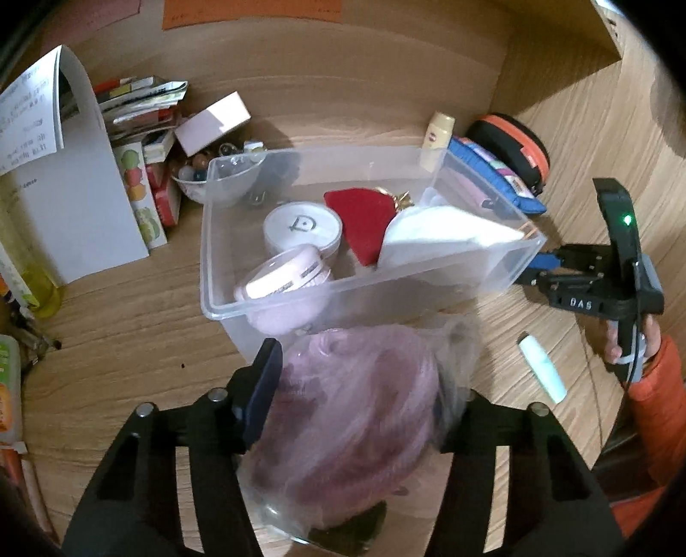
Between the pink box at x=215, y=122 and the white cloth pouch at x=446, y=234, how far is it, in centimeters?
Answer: 22.4 centimeters.
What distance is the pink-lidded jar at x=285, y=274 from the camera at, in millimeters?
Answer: 135 millimeters.
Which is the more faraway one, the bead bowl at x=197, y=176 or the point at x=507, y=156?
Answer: The point at x=507, y=156.
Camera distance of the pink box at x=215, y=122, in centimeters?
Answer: 19.3 centimeters.
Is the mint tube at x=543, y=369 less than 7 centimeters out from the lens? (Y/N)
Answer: N.
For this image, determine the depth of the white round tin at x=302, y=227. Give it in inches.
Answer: 8.1 inches.
